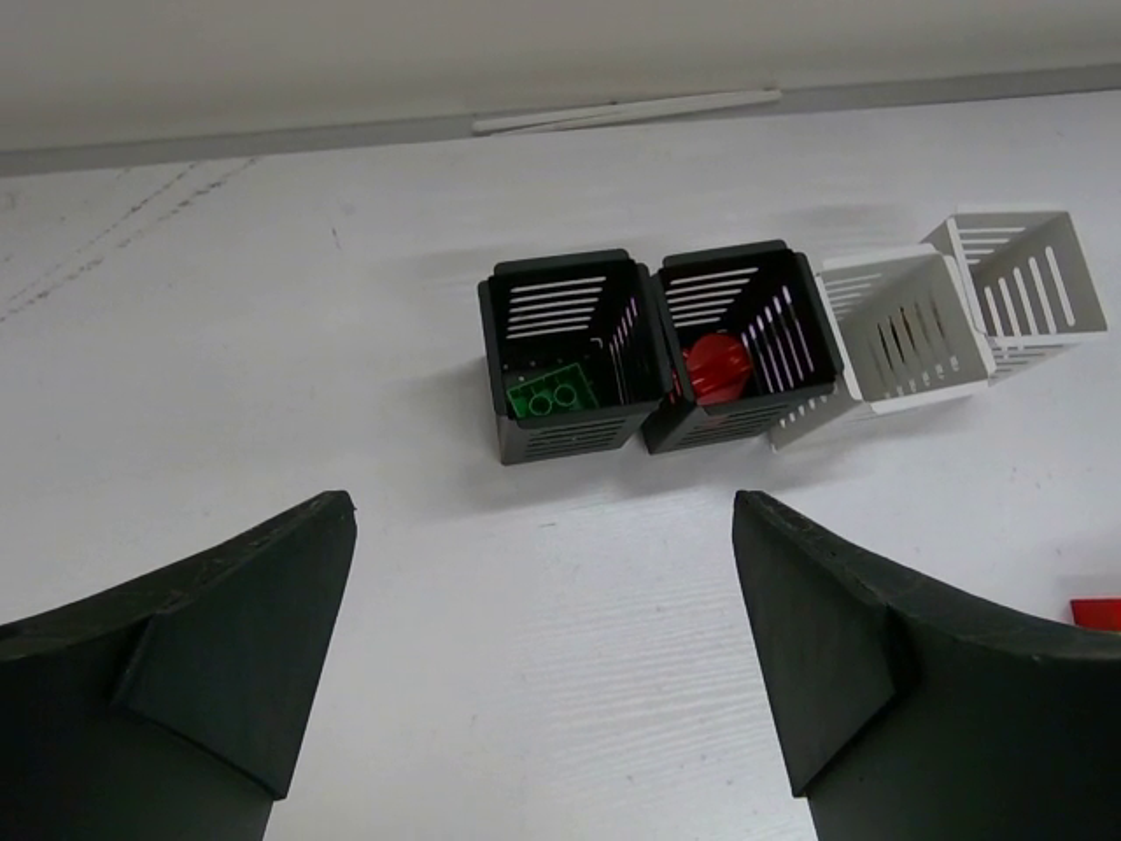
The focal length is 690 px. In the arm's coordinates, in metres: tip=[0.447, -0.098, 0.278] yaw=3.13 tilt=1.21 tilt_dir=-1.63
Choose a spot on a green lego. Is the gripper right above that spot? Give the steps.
Green lego: at (557, 393)
Spot straight below the gripper: (502, 597)
Error right in the image ≈ 0.031 m
Error up in the image ≈ 0.120 m
Image right, in the arm's axes = (cos(yaw), sin(yaw)) = (cos(3.13), sin(3.13)) = (-1.000, 0.012)
Image up, in the arm's axes = (-sin(yaw), cos(yaw)) = (-0.012, -1.000)
Move = error right × image right + error up × image up = 0.031 × (-1.000, 0.012) + 0.120 × (-0.012, -1.000) = (-0.032, -0.120) m
Target = tip + move = (0.447, -0.098) + (-0.032, -0.120) = (0.415, -0.218) m
Length of the move = √((-0.032)² + (-0.120)²) = 0.124 m
Lined up (within 0.02 m)? 0.124 ≥ 0.02, so no
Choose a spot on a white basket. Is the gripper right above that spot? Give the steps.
White basket: at (913, 349)
Spot straight below the gripper: (502, 597)
Error right in the image ≈ 0.237 m
Error up in the image ≈ 0.139 m
Image right, in the arm's axes = (cos(yaw), sin(yaw)) = (cos(3.13), sin(3.13)) = (-1.000, 0.012)
Image up, in the arm's axes = (-sin(yaw), cos(yaw)) = (-0.012, -1.000)
Move = error right × image right + error up × image up = 0.237 × (-1.000, 0.012) + 0.139 × (-0.012, -1.000) = (-0.239, -0.136) m
Target = tip + move = (0.447, -0.098) + (-0.239, -0.136) = (0.208, -0.234) m
Length of the move = √((-0.239)² + (-0.136)²) = 0.275 m
Lined up (within 0.02 m)? 0.275 ≥ 0.02, so no
